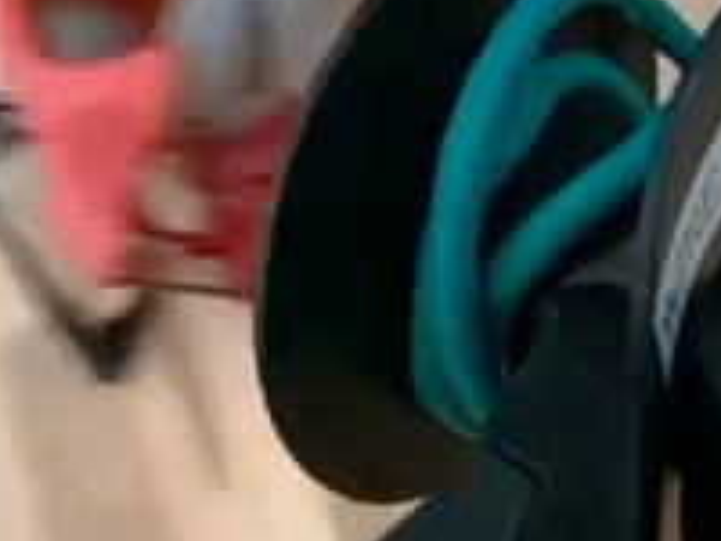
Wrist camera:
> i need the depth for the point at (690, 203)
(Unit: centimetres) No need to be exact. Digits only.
10
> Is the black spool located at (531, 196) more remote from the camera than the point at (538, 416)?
Yes
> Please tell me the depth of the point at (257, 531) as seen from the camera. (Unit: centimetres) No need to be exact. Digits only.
34
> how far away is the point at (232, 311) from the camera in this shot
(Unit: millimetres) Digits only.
359
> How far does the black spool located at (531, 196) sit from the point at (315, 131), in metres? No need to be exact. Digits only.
0.02
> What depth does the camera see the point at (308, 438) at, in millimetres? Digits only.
123
